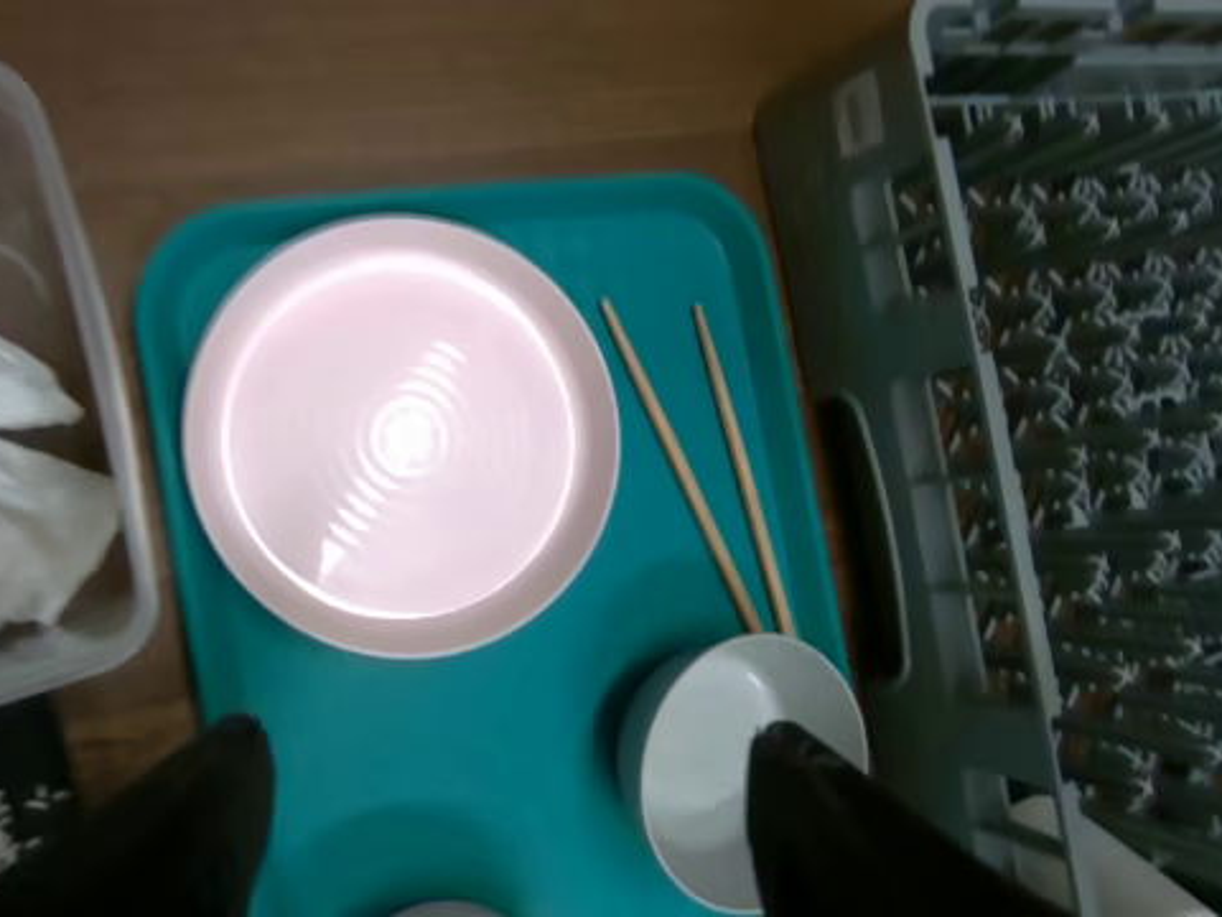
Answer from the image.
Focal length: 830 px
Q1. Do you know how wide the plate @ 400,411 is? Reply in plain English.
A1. Looks like 186 mm.

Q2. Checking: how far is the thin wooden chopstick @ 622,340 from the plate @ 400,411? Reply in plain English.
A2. Close to 118 mm.

